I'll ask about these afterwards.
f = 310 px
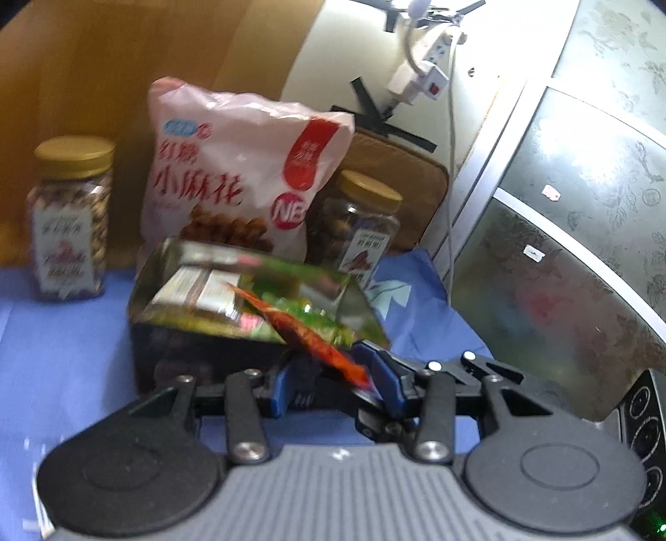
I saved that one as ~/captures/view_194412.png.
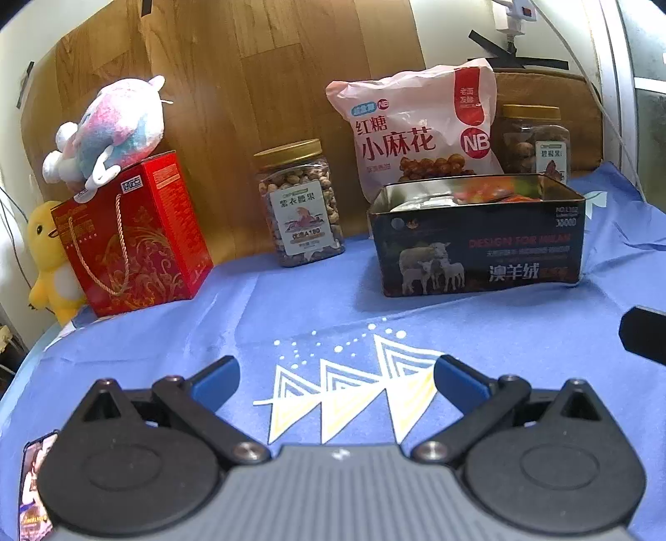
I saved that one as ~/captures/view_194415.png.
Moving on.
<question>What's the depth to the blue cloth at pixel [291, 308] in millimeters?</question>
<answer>Close to 310 millimeters.</answer>
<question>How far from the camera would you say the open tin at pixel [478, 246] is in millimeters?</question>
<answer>Somewhere near 248 millimeters.</answer>
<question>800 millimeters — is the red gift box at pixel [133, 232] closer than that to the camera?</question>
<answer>yep</answer>
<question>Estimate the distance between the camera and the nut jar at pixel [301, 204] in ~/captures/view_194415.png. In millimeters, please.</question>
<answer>I'd say 370 millimeters.</answer>
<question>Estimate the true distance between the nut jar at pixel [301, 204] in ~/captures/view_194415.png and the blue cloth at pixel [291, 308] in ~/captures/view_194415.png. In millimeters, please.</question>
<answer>Looks like 136 millimeters.</answer>
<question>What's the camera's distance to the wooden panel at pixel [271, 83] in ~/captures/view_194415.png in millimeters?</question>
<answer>Its depth is about 368 millimeters.</answer>
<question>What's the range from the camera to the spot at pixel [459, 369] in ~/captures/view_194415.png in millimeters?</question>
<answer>Somewhere near 108 millimeters.</answer>
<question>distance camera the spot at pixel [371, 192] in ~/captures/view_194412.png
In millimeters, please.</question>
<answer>Looks like 370 millimeters.</answer>
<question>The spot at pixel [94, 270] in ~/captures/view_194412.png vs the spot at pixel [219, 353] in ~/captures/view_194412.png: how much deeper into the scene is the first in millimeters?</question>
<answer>Roughly 42 millimeters.</answer>
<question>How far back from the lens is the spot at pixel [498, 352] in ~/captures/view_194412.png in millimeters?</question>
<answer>541 millimeters or so.</answer>
